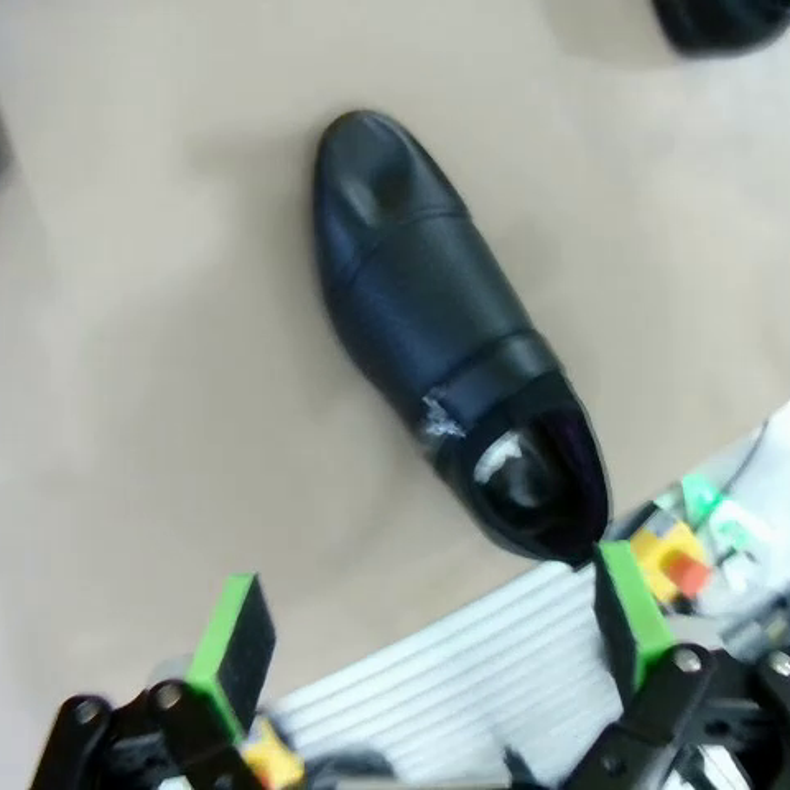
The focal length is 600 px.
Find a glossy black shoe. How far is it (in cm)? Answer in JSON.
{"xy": [425, 308], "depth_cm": 28.2}
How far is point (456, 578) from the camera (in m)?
0.404
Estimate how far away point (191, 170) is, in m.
0.279
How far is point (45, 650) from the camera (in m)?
0.322
